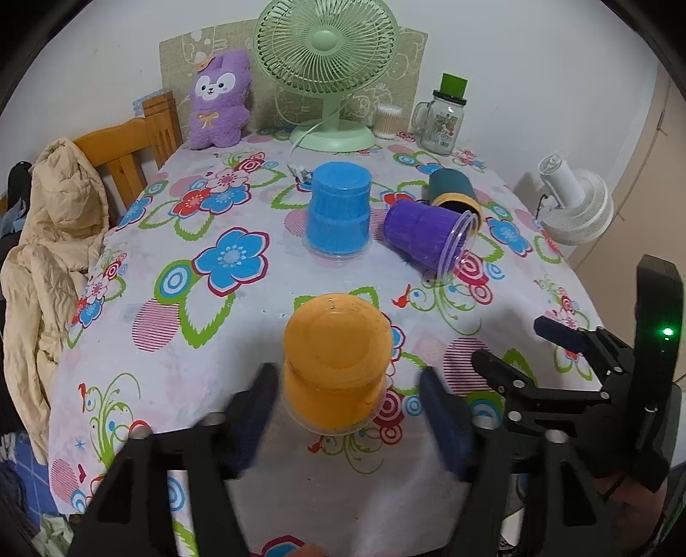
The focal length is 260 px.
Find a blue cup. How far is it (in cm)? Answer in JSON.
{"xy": [339, 211], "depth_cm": 22.4}
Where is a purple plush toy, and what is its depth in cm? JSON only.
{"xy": [220, 115], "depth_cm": 37.6}
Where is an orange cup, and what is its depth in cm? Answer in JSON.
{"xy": [337, 339], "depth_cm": 12.1}
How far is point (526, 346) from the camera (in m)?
0.223
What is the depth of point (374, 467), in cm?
15.6
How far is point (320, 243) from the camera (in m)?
0.254
